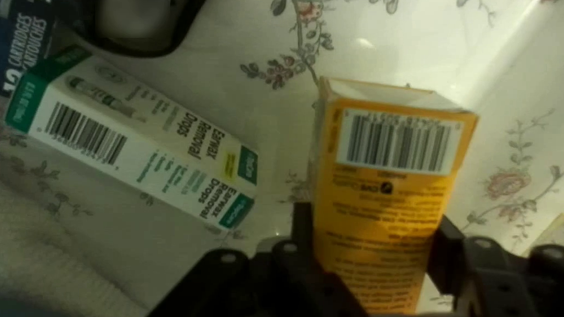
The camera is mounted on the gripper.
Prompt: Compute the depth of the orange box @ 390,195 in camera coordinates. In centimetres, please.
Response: The orange box @ 390,195 sits about 13.3 centimetres away.

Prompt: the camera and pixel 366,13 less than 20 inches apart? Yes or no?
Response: Yes

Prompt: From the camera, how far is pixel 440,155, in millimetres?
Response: I'd say 128 millimetres.

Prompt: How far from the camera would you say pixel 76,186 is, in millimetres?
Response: Roughly 223 millimetres.

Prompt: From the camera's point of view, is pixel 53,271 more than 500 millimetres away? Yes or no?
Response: No

